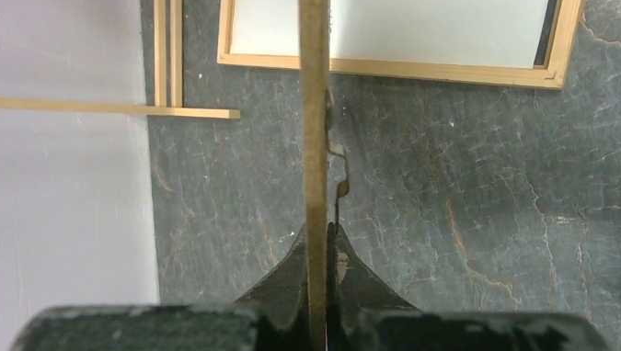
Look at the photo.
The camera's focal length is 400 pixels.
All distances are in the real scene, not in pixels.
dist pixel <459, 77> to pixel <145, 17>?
approximately 570 mm
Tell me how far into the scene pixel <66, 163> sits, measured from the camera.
approximately 642 mm
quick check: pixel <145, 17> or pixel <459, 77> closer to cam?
pixel <459, 77>
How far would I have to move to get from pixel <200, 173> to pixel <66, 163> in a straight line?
approximately 209 mm
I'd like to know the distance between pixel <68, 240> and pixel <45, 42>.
approximately 307 mm
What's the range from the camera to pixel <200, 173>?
approximately 647 mm
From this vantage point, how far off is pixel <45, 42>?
approximately 618 mm
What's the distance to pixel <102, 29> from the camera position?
approximately 682 mm
